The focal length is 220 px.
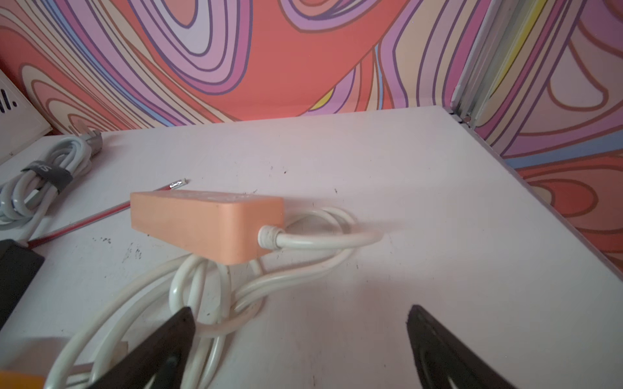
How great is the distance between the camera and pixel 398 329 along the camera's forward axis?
0.512ft

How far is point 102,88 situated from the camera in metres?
0.39

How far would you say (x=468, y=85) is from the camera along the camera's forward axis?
357 mm

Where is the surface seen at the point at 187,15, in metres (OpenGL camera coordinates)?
(-0.175, 0.254, -0.331)

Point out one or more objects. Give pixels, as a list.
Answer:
- coiled white cable [320,240]

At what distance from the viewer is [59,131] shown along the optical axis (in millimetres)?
432

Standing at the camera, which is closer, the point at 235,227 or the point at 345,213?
the point at 235,227

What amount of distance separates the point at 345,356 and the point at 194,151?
309mm

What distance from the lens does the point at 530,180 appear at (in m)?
0.28

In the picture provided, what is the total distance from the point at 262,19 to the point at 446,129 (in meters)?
0.32

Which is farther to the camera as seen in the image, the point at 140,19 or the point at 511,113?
the point at 140,19

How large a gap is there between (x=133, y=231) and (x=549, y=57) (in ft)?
1.63

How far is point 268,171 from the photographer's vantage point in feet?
0.94

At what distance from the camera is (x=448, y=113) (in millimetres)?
369

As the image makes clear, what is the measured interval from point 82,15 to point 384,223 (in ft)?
1.69

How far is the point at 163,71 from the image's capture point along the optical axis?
0.38 m

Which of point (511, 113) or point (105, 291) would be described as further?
point (511, 113)

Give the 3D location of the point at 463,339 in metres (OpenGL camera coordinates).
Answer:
(0.111, -0.093, -0.149)
